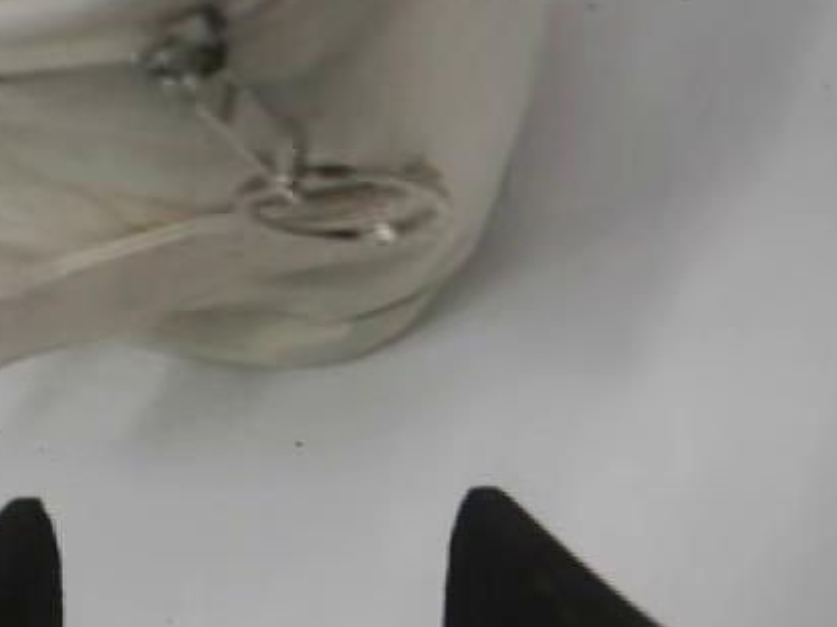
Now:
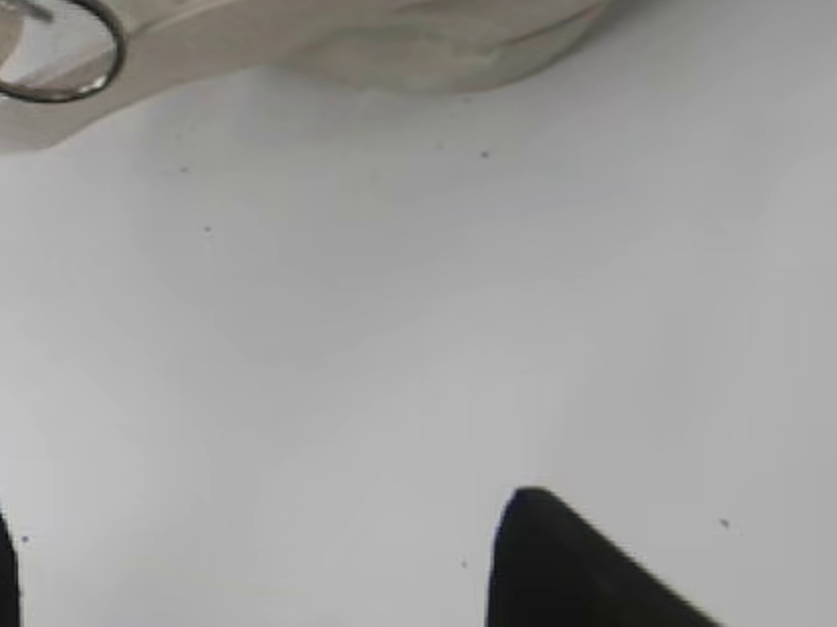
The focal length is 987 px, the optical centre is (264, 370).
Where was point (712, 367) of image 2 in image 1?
hidden
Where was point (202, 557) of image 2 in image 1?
out of view
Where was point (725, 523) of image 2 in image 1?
out of view
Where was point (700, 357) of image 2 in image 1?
hidden
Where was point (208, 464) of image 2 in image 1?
out of view
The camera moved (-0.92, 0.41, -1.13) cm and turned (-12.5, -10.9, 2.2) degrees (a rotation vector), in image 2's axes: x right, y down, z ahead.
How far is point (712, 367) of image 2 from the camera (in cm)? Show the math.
Match in image 1: hidden, so can't triangulate
Depth by eye ≈ 18.7 cm
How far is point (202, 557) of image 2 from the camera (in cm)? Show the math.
Match in image 1: out of view, so can't triangulate
Depth by eye ≈ 23.8 cm
